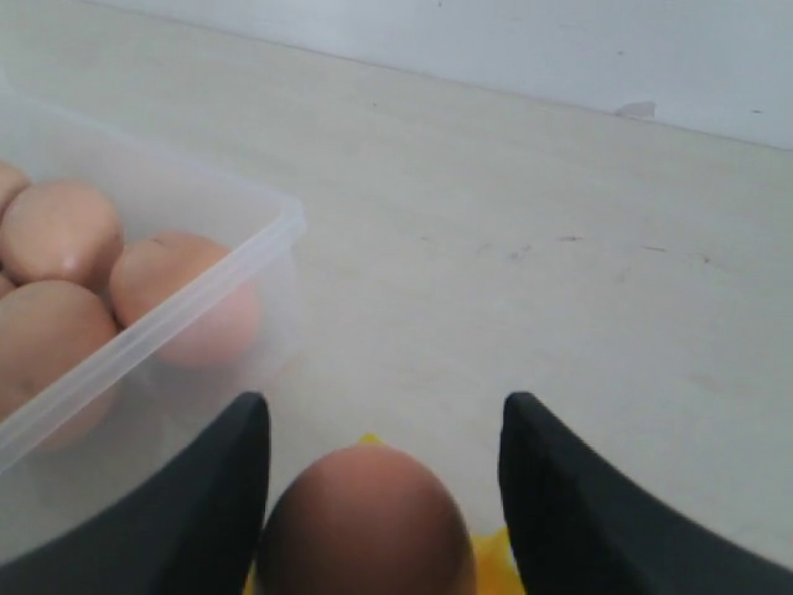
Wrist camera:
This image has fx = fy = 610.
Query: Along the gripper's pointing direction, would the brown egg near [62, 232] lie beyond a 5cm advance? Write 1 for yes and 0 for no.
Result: 1
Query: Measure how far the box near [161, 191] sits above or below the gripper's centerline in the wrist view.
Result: 1.8cm up in the tool frame.
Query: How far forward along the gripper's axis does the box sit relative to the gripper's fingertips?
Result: 13.1cm in the pointing direction.
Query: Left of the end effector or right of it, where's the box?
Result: Looks like left.
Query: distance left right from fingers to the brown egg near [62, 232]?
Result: Roughly 11.8cm to the left.
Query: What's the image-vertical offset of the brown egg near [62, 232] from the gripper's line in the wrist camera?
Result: Should be 0.7cm up.
